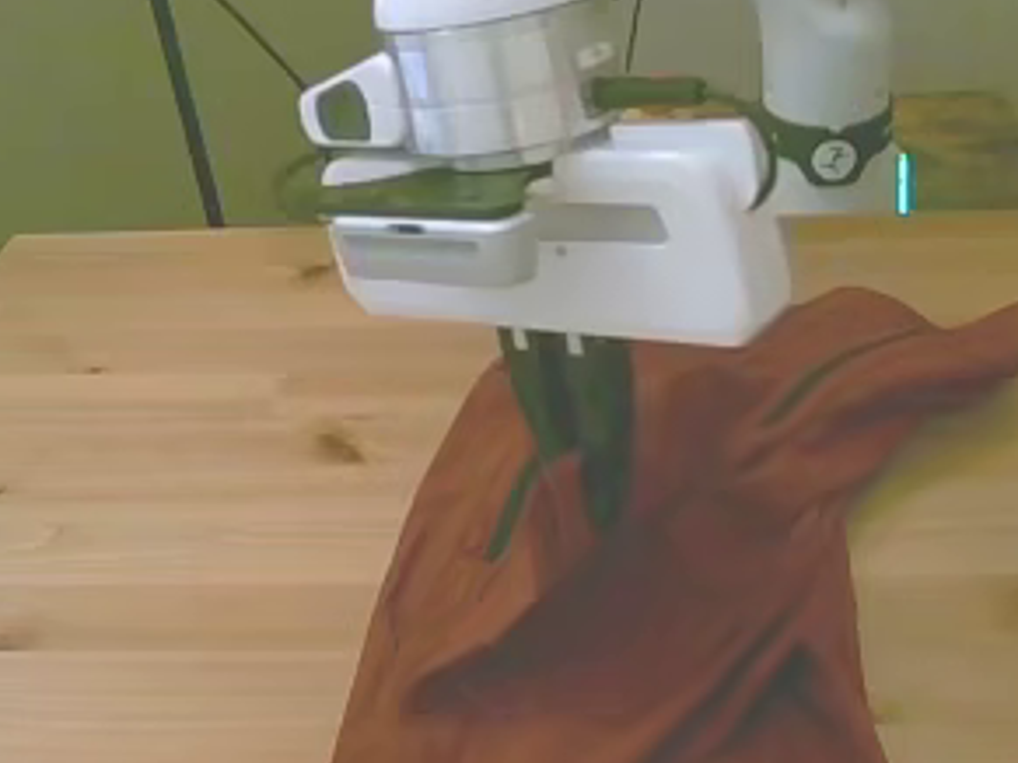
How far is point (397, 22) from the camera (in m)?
0.482
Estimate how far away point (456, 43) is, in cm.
47.2
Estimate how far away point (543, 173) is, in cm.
50.1
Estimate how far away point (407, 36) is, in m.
0.486
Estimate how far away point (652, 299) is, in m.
0.500
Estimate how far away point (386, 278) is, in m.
0.576
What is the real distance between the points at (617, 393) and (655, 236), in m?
0.091
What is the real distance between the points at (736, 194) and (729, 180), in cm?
0.6
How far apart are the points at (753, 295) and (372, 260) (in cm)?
17.8
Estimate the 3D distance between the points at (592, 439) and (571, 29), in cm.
16.7
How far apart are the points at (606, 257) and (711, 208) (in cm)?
5.2
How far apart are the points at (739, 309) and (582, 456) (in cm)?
11.7
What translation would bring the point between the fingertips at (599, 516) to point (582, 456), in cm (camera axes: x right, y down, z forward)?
-0.7, -2.8, -2.5
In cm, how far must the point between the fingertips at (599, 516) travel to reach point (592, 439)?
4.8
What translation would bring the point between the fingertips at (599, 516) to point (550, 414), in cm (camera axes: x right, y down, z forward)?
-2.0, -4.5, -2.4
